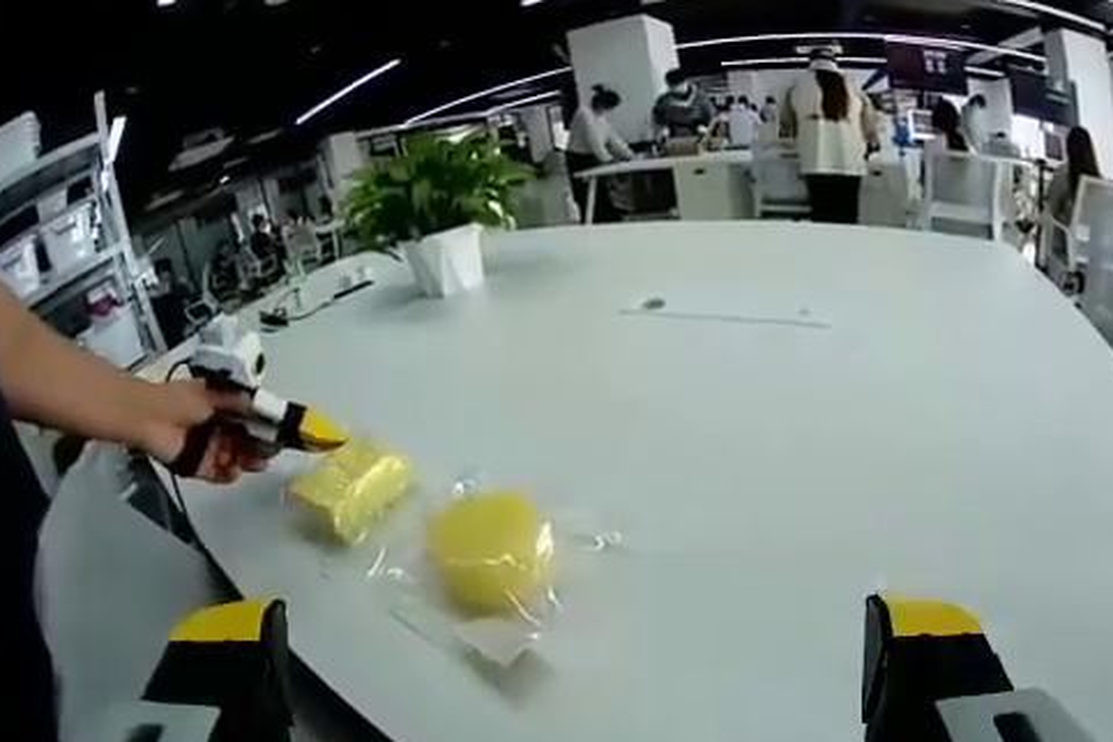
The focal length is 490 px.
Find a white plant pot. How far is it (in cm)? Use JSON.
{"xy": [443, 261], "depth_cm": 87.6}
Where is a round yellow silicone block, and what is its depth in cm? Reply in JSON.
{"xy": [489, 540], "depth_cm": 27.8}
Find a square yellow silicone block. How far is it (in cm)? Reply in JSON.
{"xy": [360, 480], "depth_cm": 35.9}
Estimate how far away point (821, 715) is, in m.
0.17
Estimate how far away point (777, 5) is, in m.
4.12
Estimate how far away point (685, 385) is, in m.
0.47
